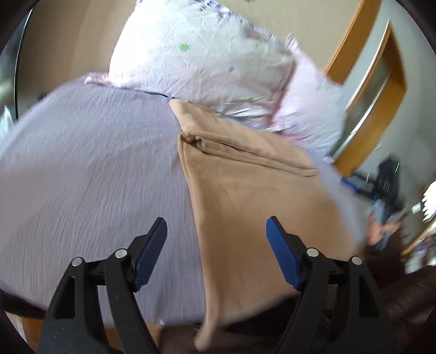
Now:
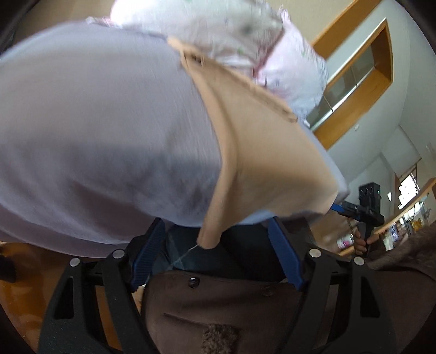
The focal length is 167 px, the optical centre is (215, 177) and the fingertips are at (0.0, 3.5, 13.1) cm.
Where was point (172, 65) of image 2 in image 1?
[166, 160]
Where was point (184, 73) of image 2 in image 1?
[179, 173]
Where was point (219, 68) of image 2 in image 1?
[224, 145]
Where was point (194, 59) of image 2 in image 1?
[194, 142]
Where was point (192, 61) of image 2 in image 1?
[190, 149]
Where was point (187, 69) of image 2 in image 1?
[183, 165]
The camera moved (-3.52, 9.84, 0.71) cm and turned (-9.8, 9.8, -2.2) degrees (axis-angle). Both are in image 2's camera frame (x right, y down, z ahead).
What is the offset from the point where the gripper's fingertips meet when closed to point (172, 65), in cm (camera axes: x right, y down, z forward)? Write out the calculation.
In image 1: (166, 160)
Lens distortion: too large to triangulate
Depth by eye ≈ 18.0 cm
Right of the camera ≈ -5.7 cm
Down from the camera ≈ -15.0 cm
Offset = (right, down, depth) - fingertips = (-5.7, -15.0, 18.0) - (0.0, 3.5, 13.1) = (-5.7, -18.5, 4.9) cm
Would closing now pinch that exact spot? no
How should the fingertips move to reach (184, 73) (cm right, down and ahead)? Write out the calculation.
In image 1: (179, 173)
Lens distortion: too large to triangulate
Depth by eye ≈ 17.8 cm
Right of the camera ≈ -3.8 cm
Down from the camera ≈ -13.2 cm
Offset = (right, down, depth) - fingertips = (-3.8, -13.2, 17.8) - (0.0, 3.5, 13.1) = (-3.8, -16.7, 4.7) cm
Would closing now pinch that exact spot? no
